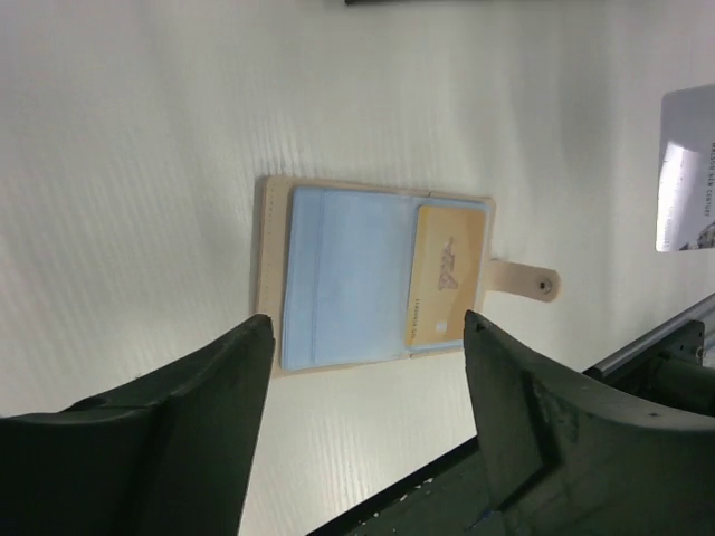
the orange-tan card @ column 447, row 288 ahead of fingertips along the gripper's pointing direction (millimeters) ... 88
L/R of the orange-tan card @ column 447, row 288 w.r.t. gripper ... right
